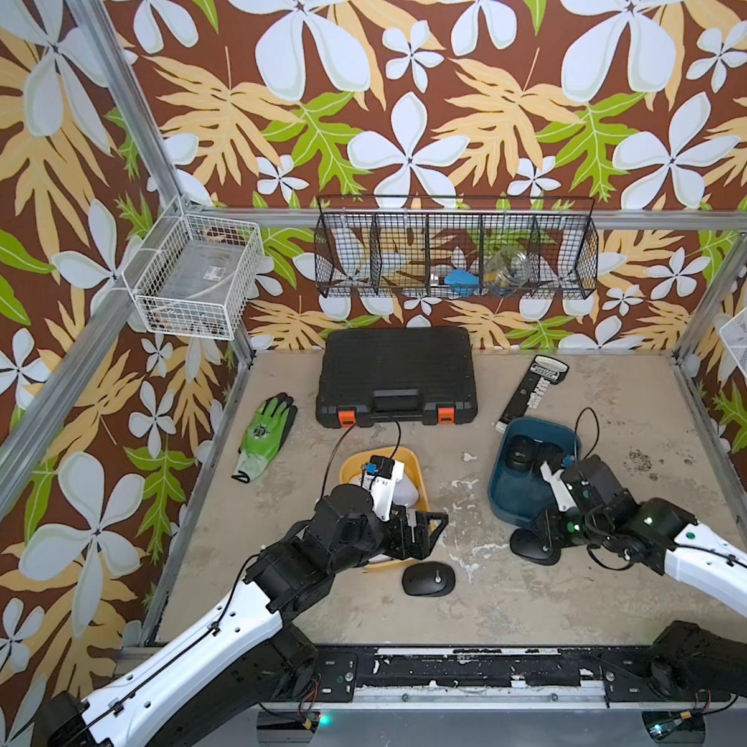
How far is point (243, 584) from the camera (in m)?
0.525
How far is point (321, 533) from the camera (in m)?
0.561
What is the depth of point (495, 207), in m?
0.946
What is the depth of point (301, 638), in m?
0.682
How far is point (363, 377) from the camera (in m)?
1.061
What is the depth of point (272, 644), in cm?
65.1
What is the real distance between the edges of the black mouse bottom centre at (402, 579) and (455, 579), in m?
0.098
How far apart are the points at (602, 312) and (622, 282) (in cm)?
9.7
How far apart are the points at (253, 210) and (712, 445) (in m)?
1.166
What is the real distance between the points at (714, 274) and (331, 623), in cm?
112.0
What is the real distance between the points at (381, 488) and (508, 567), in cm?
35.1
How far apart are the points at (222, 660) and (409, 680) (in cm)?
38.2
